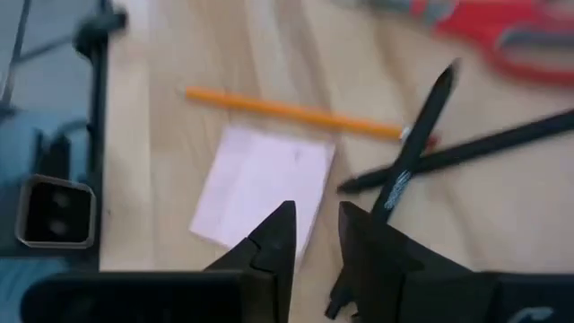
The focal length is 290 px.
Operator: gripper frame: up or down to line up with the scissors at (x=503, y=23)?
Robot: up
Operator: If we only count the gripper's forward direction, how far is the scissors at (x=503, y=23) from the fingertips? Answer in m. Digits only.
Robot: 0.082
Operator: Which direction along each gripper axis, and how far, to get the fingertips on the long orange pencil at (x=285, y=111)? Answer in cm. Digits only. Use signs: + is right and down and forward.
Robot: (-1.2, -2.0, 9.3)
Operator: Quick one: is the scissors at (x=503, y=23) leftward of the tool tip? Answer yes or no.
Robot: No.
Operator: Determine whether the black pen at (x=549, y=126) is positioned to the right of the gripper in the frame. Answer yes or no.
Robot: Yes.
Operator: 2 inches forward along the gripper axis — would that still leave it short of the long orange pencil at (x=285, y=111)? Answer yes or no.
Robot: Yes.
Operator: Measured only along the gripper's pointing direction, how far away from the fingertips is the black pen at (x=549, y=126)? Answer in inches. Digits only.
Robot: 1.7
